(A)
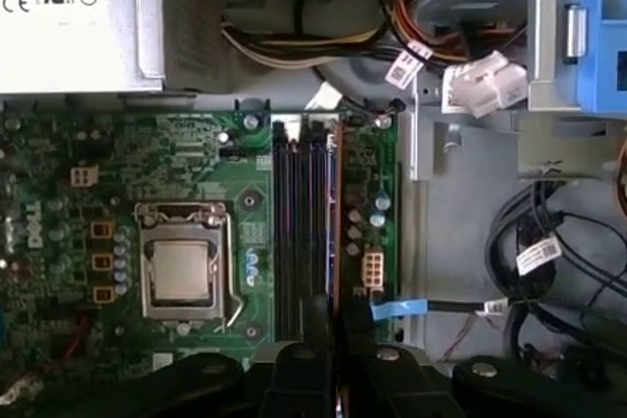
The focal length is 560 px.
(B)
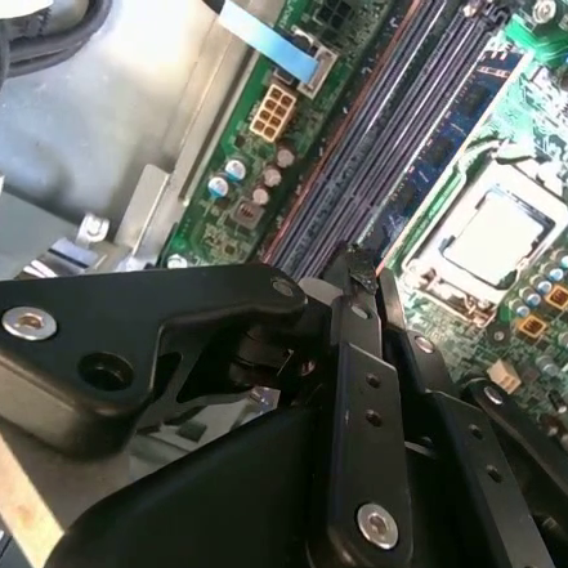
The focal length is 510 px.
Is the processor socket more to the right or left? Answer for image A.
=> left
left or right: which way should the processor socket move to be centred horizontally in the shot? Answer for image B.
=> left
